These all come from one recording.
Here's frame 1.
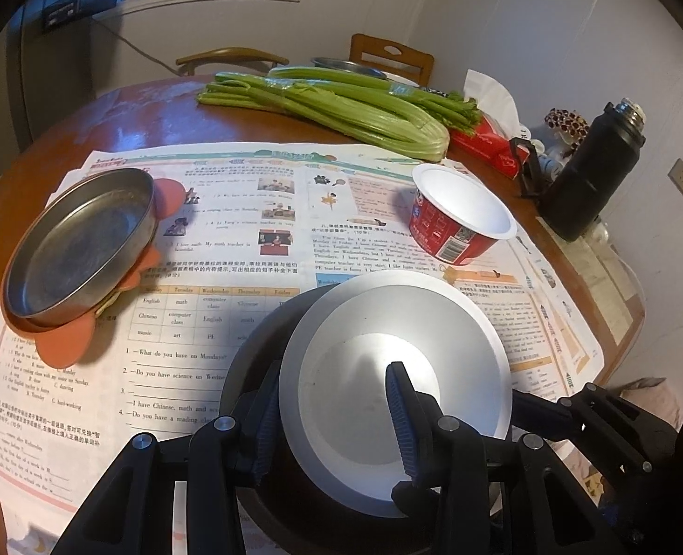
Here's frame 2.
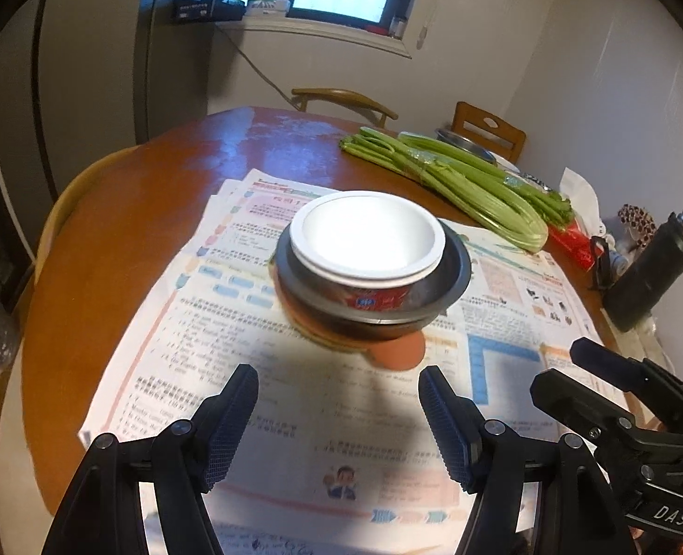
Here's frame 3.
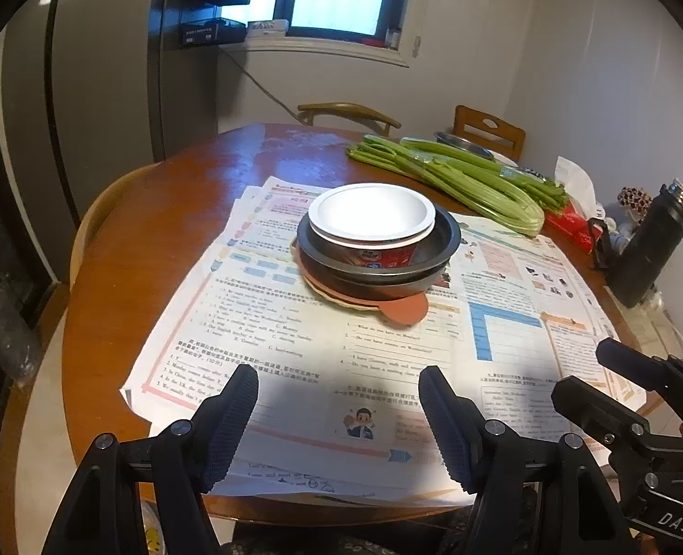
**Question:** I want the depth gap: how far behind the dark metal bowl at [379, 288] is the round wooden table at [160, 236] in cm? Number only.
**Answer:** 7.4

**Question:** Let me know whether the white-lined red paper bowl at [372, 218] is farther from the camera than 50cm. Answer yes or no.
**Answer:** No.

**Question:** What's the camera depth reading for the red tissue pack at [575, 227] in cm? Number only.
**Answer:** 47.7

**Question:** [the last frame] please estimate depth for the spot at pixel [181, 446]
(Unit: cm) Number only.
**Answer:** 5.8

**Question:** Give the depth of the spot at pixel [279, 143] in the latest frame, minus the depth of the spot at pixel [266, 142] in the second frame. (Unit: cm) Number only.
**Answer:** 11.1

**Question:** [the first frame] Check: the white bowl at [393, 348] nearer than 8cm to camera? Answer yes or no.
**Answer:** No.

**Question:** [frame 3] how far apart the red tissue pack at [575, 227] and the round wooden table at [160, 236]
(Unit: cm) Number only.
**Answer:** 76.2

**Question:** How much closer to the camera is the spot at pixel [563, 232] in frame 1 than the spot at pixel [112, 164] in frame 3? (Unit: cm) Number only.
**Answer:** 30.2

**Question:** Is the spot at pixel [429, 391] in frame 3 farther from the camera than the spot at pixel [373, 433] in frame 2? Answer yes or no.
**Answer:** No.

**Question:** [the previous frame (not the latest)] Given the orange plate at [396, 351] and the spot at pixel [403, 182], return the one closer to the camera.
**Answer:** orange plate at [396, 351]

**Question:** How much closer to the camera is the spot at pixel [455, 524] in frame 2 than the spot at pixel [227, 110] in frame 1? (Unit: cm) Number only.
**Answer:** 23.2

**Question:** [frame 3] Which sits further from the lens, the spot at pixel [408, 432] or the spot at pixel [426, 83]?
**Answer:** spot at pixel [426, 83]

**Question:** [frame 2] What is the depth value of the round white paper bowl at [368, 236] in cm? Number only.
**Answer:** 23.4

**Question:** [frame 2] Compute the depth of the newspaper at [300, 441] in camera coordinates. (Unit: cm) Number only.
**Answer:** 16.1

